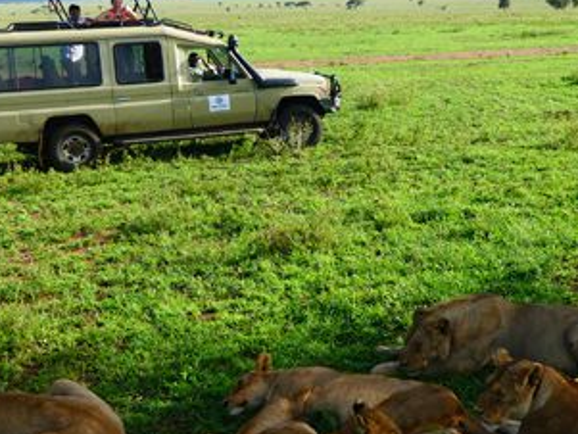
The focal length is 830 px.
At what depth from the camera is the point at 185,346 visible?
694 cm

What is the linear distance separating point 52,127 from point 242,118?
3.19 m

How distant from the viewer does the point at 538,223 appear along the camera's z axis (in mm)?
9699

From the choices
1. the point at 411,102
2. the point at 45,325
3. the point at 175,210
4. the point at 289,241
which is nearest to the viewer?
the point at 45,325

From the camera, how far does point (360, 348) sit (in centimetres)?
673

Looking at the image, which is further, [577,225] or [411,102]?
[411,102]

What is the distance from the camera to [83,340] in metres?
7.26

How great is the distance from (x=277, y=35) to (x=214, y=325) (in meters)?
49.1

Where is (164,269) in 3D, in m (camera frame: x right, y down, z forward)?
(-1.31, 0.56, 9.00)

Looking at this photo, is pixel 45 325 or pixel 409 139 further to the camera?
pixel 409 139

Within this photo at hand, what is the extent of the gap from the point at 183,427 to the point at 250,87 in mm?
10094

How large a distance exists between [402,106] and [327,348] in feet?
46.1

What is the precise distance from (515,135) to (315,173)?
187 inches

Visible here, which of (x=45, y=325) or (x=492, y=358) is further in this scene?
(x=45, y=325)

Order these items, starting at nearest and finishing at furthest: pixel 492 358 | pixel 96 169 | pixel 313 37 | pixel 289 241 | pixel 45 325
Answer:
pixel 492 358, pixel 45 325, pixel 289 241, pixel 96 169, pixel 313 37

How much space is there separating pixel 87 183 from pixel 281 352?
24.2ft

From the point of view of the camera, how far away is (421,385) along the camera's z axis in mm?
5310

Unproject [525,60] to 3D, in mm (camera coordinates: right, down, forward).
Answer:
(9044, -5991, 31429)

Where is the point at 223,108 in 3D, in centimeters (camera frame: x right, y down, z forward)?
(-112, -190, 1492)

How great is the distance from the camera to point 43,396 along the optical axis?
204 inches

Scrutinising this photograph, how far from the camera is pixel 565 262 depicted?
331 inches

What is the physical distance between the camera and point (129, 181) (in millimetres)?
13280

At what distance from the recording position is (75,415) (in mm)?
5069
